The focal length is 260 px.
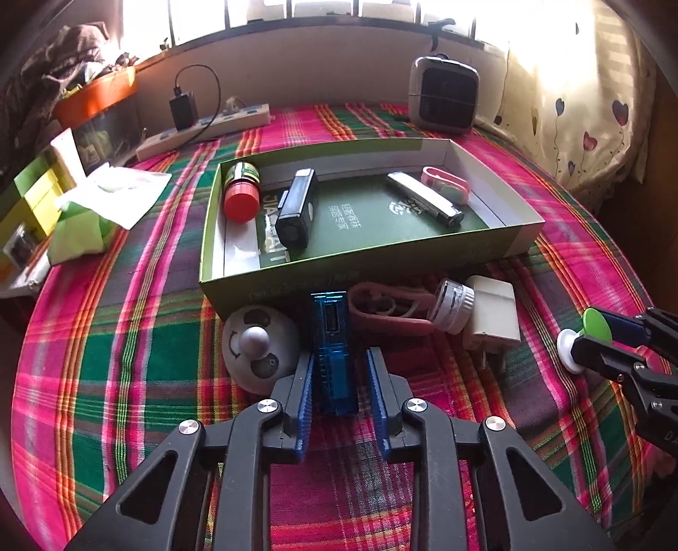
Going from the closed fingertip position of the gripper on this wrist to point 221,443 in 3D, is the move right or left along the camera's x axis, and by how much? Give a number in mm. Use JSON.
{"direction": "left", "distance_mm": 36}

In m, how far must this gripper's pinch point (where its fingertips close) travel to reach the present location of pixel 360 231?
0.096

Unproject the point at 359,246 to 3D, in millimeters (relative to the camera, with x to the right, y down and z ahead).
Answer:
(14, -29, 177)

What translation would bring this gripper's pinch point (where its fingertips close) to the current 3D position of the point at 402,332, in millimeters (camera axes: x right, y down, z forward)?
(33, -12, 0)

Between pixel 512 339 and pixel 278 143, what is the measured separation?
328mm

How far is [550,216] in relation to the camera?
0.730ft

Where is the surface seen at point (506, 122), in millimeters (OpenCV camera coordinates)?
(426, -422, 460)

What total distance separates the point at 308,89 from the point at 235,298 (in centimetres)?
54.9

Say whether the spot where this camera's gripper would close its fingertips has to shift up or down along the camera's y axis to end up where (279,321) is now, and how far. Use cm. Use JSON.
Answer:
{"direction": "up", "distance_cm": 1.9}

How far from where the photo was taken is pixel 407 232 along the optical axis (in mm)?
187

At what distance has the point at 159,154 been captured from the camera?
330 mm

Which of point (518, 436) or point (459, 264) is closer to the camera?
point (518, 436)

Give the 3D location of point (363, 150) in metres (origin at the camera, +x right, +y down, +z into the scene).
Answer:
(0.025, -0.134, 0.227)

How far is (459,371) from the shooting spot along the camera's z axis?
124 millimetres

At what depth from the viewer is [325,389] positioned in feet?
0.348

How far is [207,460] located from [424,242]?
137 millimetres

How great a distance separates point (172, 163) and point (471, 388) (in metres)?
0.433

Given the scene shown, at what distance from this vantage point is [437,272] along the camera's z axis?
0.162 meters

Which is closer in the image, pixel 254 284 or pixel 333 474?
pixel 333 474

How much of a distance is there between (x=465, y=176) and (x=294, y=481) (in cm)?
29.1

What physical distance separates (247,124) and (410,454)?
18.43 inches

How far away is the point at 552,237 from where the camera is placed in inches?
7.82

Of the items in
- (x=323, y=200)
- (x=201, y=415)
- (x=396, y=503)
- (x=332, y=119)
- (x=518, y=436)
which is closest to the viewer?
(x=518, y=436)

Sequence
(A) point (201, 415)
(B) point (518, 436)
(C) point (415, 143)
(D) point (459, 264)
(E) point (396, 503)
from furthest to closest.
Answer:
(C) point (415, 143)
(D) point (459, 264)
(A) point (201, 415)
(E) point (396, 503)
(B) point (518, 436)

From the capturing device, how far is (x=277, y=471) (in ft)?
0.311

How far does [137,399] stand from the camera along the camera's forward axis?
0.109 meters
